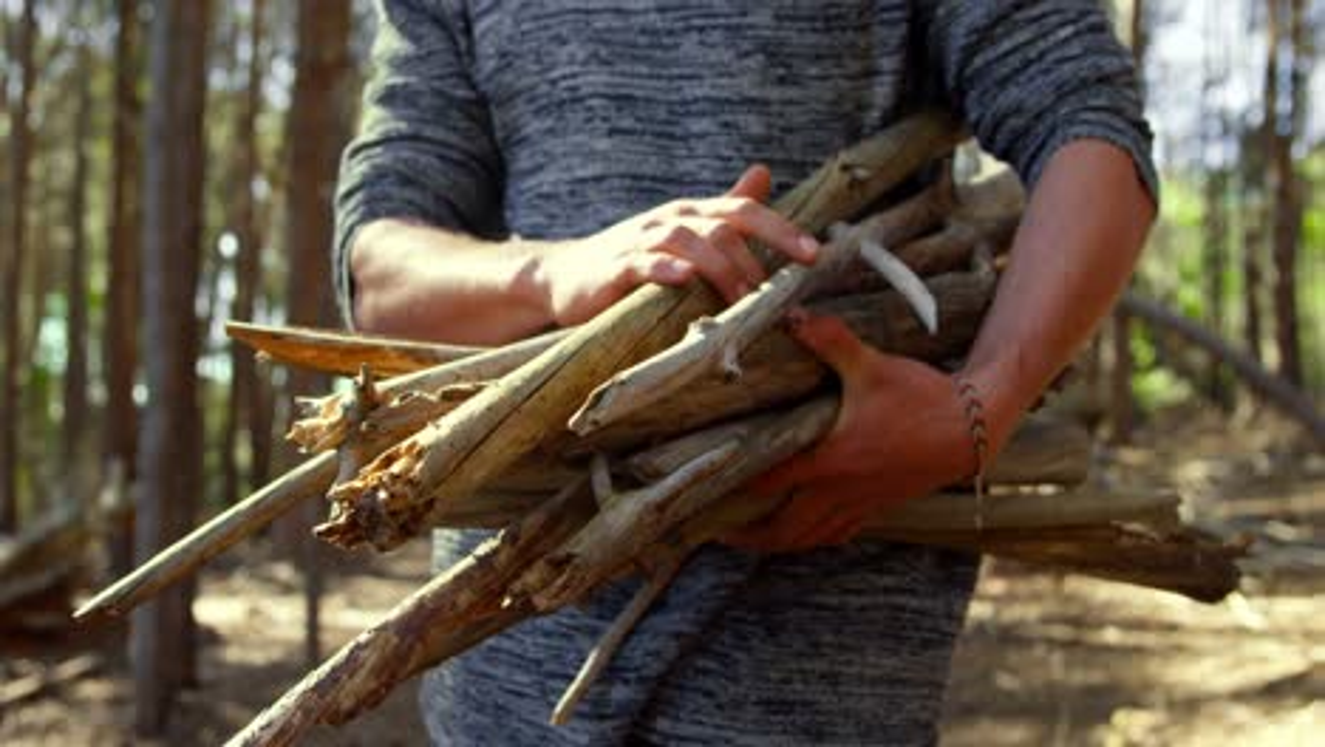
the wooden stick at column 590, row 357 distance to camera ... 168 cm
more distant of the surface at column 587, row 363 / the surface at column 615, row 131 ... the surface at column 615, row 131
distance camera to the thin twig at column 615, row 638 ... 185 cm
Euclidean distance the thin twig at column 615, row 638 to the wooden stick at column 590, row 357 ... 26 cm
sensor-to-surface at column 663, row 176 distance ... 197 cm
